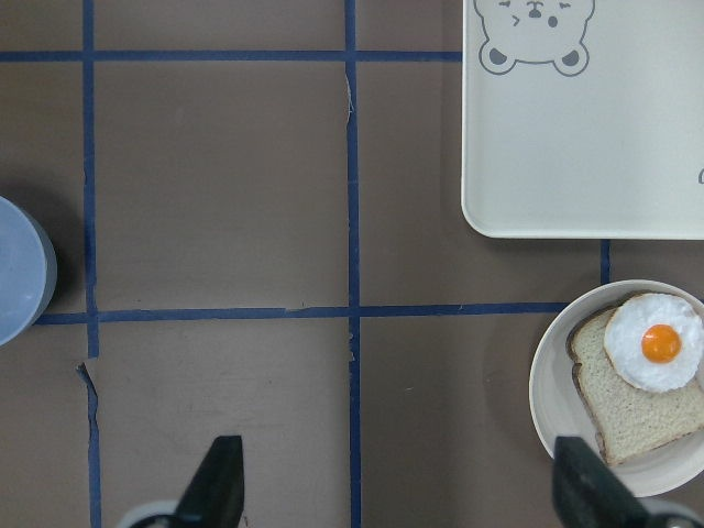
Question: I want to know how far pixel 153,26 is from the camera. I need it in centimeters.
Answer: 47.0cm.

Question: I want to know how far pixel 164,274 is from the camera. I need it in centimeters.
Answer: 47.1cm.

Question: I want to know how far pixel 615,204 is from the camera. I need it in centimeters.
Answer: 48.5cm.

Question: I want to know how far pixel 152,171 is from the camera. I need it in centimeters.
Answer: 47.0cm.

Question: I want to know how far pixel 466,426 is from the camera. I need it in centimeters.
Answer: 48.2cm.

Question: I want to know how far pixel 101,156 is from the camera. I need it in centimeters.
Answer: 46.8cm.

